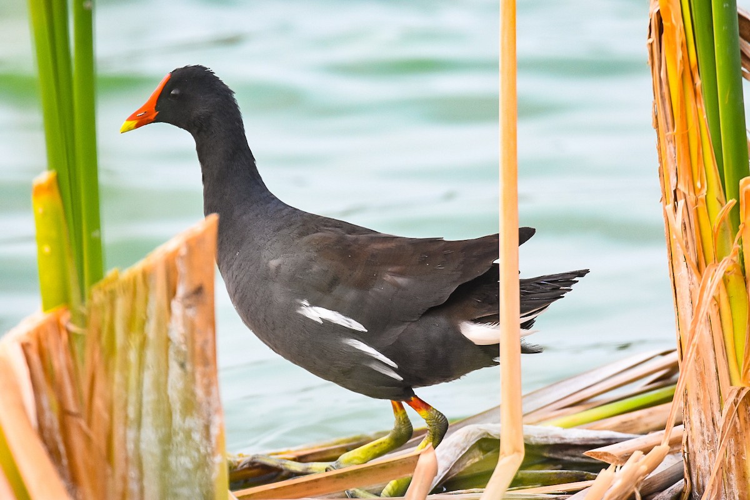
Camera-to-black bird at pixel (342, 275) range in millimetres?

about 786 millimetres

